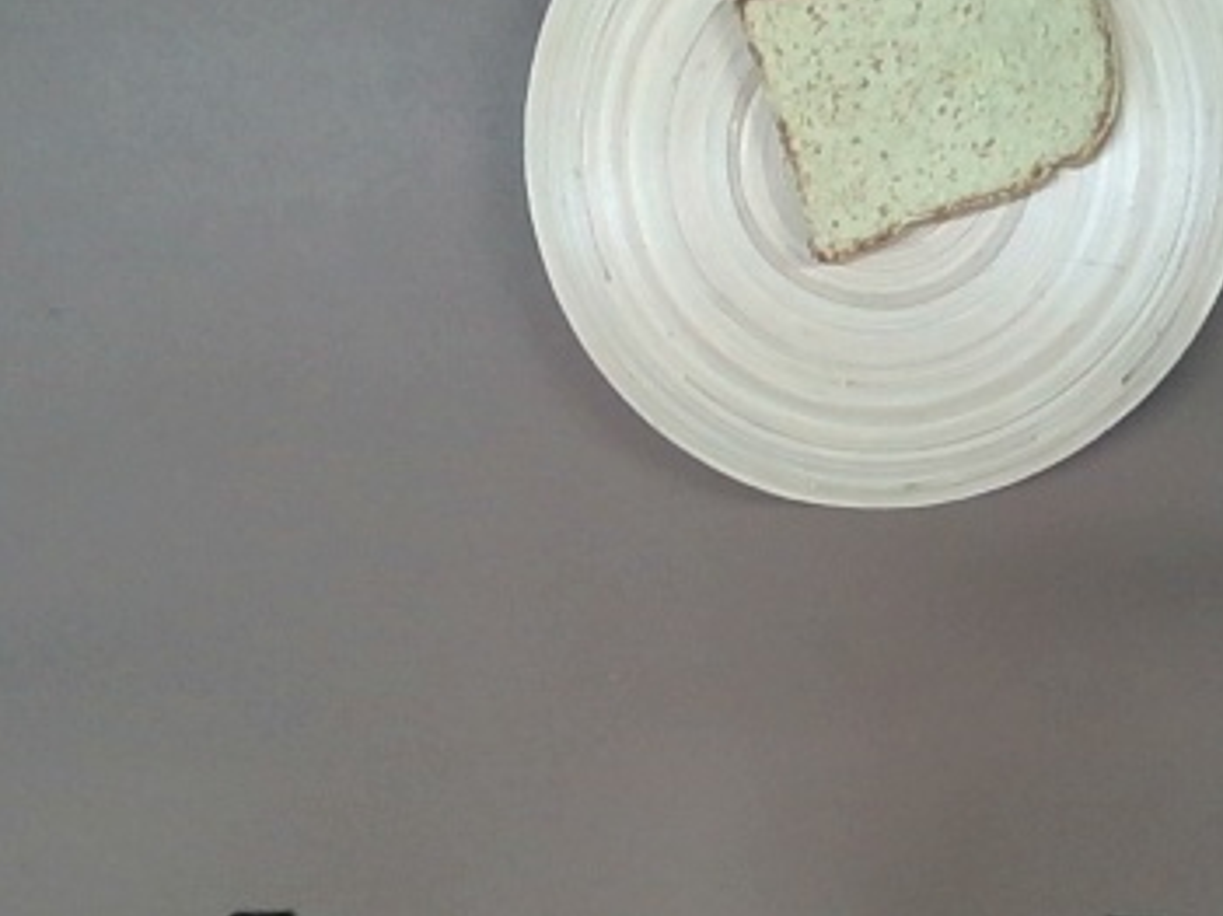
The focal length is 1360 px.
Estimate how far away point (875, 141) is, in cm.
57.4
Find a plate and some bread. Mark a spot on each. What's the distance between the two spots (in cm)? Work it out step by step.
Plate: pixel (707, 267), depth ≈ 60.2 cm
Bread: pixel (931, 78), depth ≈ 56.4 cm
Gap in the image plane ≈ 12.0 cm
Depth gap = 60.2 − 56.4 = 3.8 cm
Straight-line distance = √(gap in the image plane² + depth gap²) = √(12.0² + 3.8²) = 12.6 cm
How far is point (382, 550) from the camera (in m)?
0.652
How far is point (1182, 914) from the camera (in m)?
0.670
